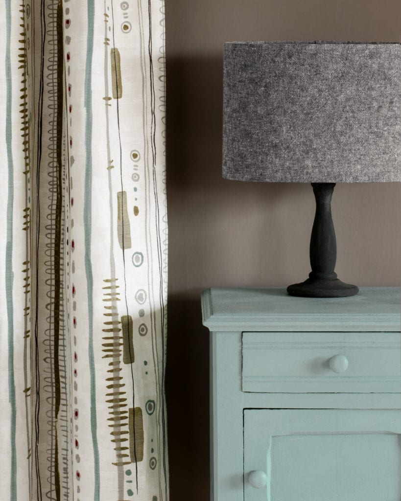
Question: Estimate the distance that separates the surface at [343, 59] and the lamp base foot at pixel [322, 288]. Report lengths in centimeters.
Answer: 40.1

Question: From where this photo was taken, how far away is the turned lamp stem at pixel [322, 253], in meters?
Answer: 1.505

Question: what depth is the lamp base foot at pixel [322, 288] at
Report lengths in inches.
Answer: 58.7

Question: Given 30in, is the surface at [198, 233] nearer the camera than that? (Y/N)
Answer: N

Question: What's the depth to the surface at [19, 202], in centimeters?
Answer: 151.3

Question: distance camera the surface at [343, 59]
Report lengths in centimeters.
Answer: 135.8

